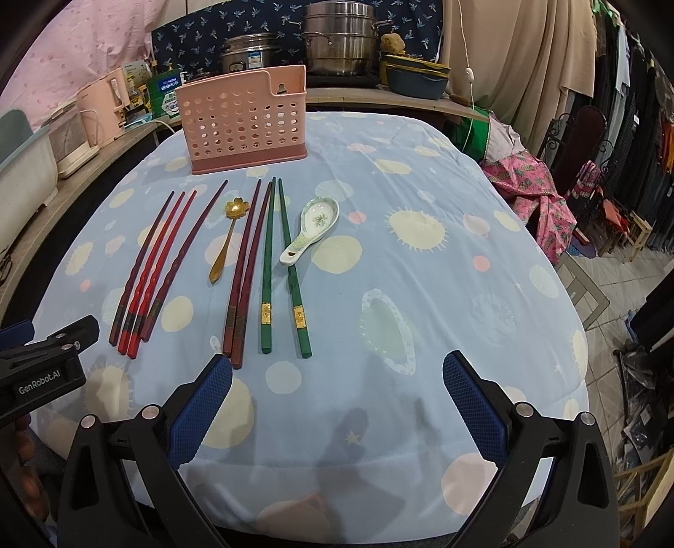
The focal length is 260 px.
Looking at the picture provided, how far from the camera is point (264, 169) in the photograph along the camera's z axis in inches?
13.27

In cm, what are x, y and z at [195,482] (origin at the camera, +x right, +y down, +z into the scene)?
(-9.0, 12.6, 11.0)

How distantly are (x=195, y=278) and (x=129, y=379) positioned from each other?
110 millimetres

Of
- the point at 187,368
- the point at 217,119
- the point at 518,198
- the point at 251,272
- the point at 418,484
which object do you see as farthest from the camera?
the point at 518,198

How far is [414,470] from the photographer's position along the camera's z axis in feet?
0.412

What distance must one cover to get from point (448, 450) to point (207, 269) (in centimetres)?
24.4

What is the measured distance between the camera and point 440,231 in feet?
0.858

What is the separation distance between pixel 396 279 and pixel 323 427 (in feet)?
0.435

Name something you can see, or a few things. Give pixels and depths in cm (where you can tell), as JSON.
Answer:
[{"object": "pink perforated utensil holder", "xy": [244, 122], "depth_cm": 29.3}, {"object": "chair", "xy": [590, 139]}, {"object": "gold spoon", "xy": [225, 242], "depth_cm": 24.3}, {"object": "white ceramic spoon", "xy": [311, 229], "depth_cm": 25.2}]

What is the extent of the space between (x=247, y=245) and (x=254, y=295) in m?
0.061

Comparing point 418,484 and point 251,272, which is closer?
point 418,484

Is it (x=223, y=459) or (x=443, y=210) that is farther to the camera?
(x=443, y=210)

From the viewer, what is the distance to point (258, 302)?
0.199 metres

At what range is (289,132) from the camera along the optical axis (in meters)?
0.327

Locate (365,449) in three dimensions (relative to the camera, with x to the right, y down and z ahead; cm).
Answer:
(1.6, 10.1, 13.6)

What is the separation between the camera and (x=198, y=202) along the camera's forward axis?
28.8 centimetres

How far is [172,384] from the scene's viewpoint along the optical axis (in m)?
0.151

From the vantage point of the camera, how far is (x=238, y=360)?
16.4 centimetres
